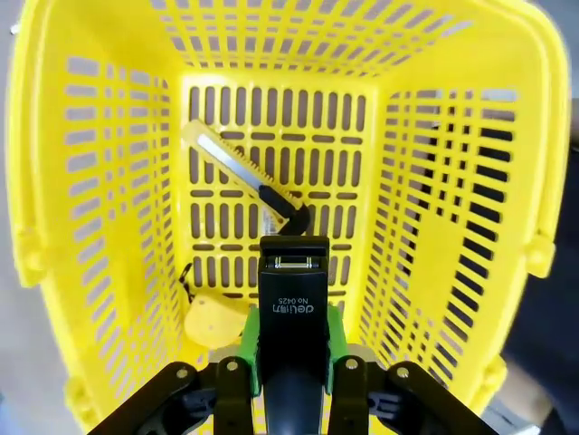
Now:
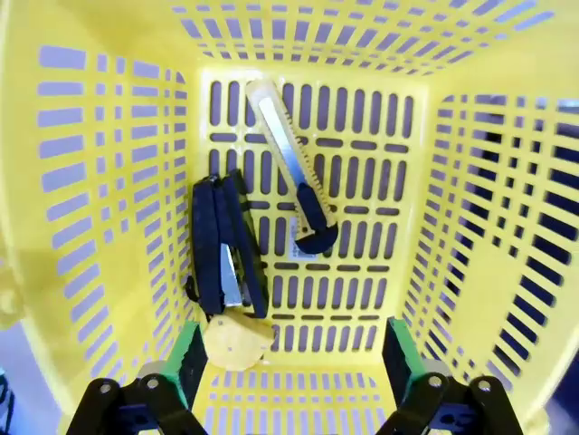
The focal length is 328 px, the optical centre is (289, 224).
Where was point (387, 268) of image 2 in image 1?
[350, 246]
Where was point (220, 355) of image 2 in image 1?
[202, 333]
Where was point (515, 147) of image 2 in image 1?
[449, 131]
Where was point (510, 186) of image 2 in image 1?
[447, 164]
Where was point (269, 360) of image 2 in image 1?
hidden
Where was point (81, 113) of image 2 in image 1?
[95, 112]
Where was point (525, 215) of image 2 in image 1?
[461, 186]
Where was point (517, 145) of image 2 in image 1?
[451, 130]
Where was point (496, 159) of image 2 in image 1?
[434, 143]
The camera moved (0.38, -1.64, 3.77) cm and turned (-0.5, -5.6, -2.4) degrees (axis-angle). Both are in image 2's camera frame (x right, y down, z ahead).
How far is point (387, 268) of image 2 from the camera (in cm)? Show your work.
In image 1: (350, 246)
Lens distortion: small
Corrected for the turn = (350, 246) rotated by (0.5, 5.6, 2.4) degrees = (383, 247)
Disparity in y = 247 - 268 = -21 px
Pixels from centre = 247 - 224 = 23 px
Depth = (focal length * move down - pixels from centre * move ahead) / disparity = (328 * (-1.64) - 23 * 3.77) / (-21) = (-537.92 - 86.71) / (-21) = -624.63 / (-21) = 29.7 cm
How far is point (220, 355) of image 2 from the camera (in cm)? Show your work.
In image 1: (202, 333)
Lens distortion: too large to triangulate
Depth ~ 29.0 cm
